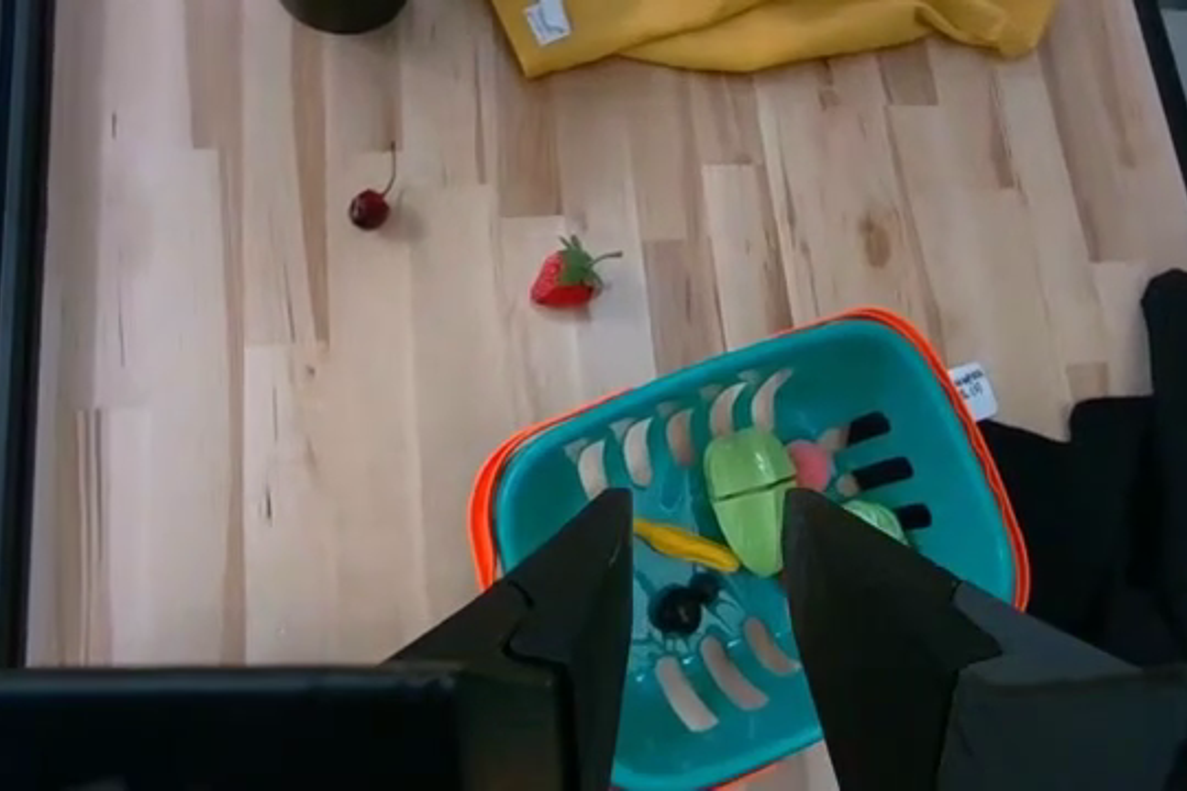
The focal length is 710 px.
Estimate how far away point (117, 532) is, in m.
0.350
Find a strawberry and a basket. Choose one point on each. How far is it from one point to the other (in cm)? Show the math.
Strawberry: pixel (566, 286), depth ≈ 39.2 cm
Basket: pixel (717, 699), depth ≈ 35.3 cm
Gap in the image plane ≈ 22.6 cm
Depth gap = 39.2 - 35.3 = 3.9 cm
Total distance = √(gap in the image plane² + depth gap²) = √(22.6² + 3.9²) = 22.9 cm
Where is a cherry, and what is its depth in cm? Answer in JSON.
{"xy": [370, 209], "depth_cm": 39.2}
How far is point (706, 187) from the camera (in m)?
0.447
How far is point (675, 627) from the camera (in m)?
0.374
